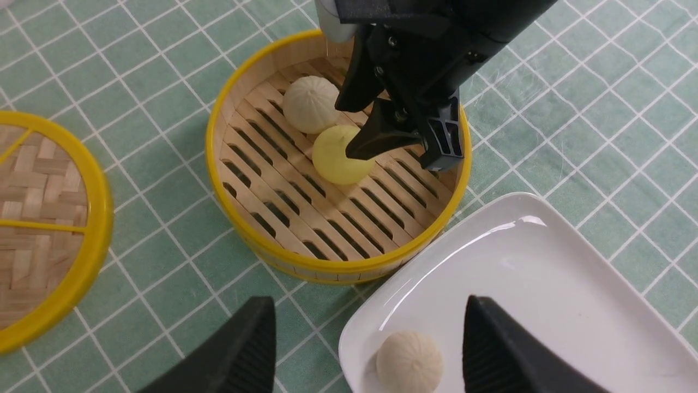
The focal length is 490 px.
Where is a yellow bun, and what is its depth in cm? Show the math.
Location: (342, 171)
Edges: (327, 129), (354, 182)
Apparent size = √((354 - 327)² + (182 - 129)²) = 59 px
Actual size ≈ 4.9 cm
Depth = focal length × actual size / apparent size = 490 × 4.9 / 59 = 40.7 cm
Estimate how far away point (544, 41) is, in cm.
53.9
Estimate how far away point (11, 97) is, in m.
0.470
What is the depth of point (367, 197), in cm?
42.4
